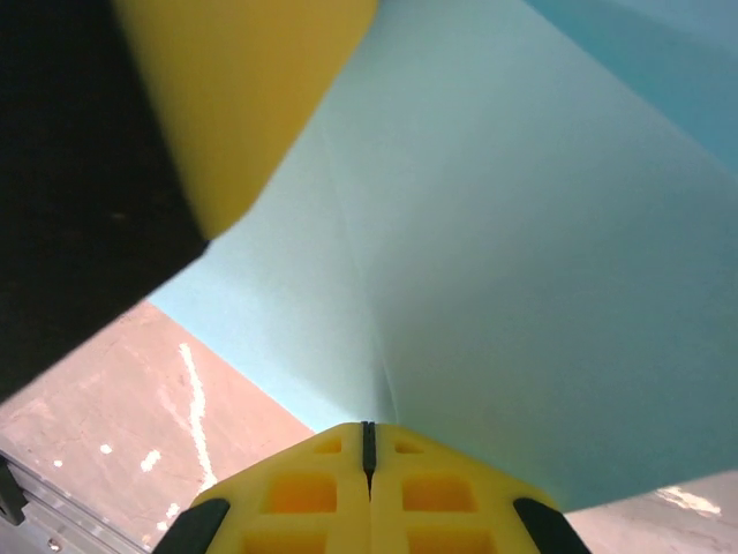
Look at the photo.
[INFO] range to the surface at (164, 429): 14.6 cm.
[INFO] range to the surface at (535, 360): 6.9 cm.
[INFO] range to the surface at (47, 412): 18.8 cm.
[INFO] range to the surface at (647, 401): 6.6 cm.
